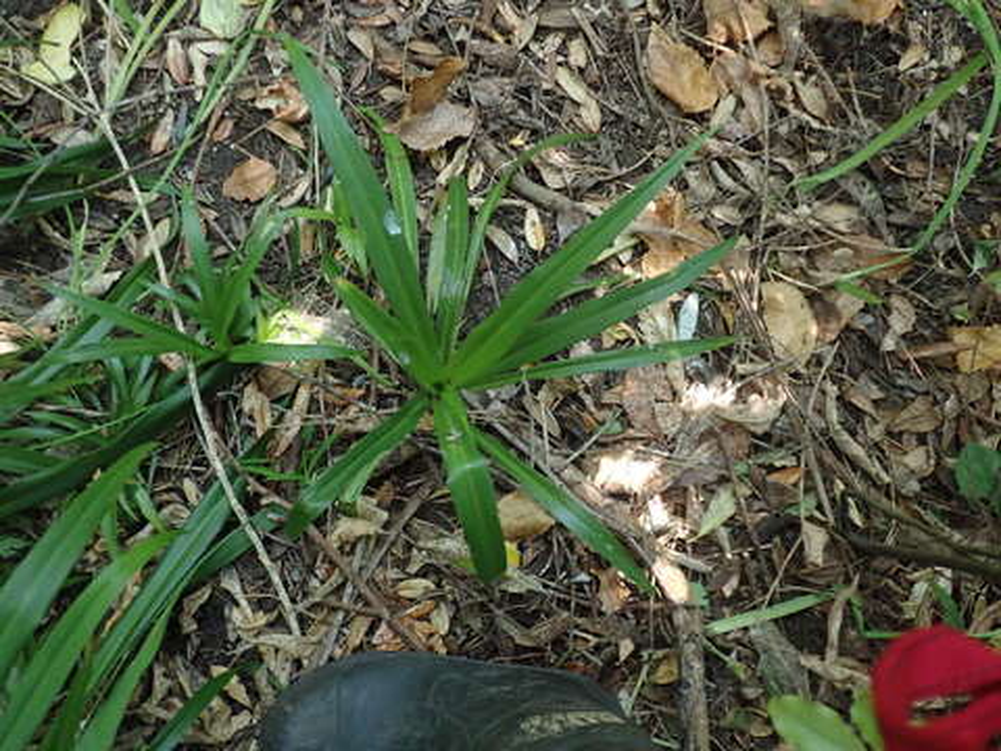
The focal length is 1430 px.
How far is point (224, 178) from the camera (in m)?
1.11
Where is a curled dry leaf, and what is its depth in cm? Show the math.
Pixel: (434, 111)
Edges: (420, 149), (455, 59)
Apparent size = sqrt((455 - 420)^2 + (149 - 59)^2) = 97 px
Actual size: about 7.5 cm
Depth = focal length * actual size / apparent size = 1430 * 7.5 / 97 = 110.6 cm
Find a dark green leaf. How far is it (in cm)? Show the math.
Pixel: (470, 487)
Edges: (445, 391), (495, 578)
Apparent size = sqrt((495 - 445)^2 + (578 - 391)^2) = 194 px
Actual size: about 12.9 cm
Depth = focal length * actual size / apparent size = 1430 * 12.9 / 194 = 95.1 cm
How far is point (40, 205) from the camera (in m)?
1.07
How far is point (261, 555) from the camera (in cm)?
101.5
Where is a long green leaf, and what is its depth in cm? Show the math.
Pixel: (363, 199)
Edges: (284, 36), (430, 353)
Apparent size = sqrt((430 - 284)^2 + (353 - 36)^2) = 349 px
Actual size: about 23.5 cm
Depth = focal length * actual size / apparent size = 1430 * 23.5 / 349 = 96.3 cm
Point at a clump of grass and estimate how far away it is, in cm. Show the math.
Pixel: (489, 343)
Edges: (288, 38), (639, 585)
Apparent size = sqrt((639 - 288)^2 + (585 - 38)^2) = 650 px
Actual size: about 44.2 cm
Depth = focal length * actual size / apparent size = 1430 * 44.2 / 650 = 97.2 cm
